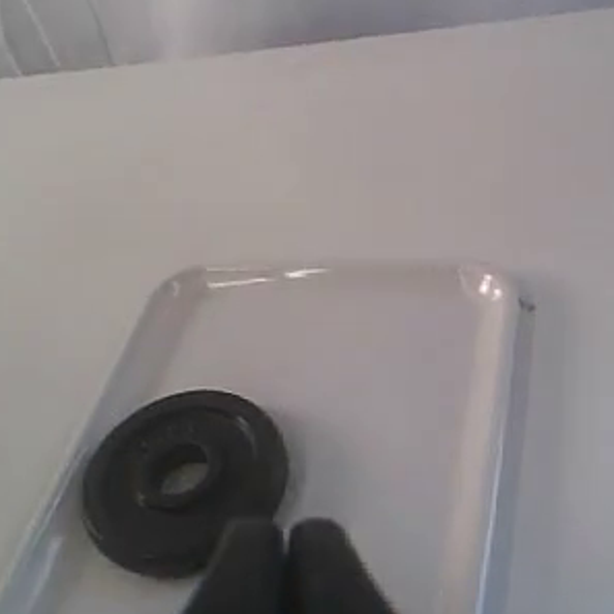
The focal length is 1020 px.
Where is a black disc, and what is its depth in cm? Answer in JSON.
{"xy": [197, 462], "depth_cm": 44.3}
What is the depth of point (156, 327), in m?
0.528
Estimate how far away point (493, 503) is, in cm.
40.8
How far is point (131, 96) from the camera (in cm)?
72.1
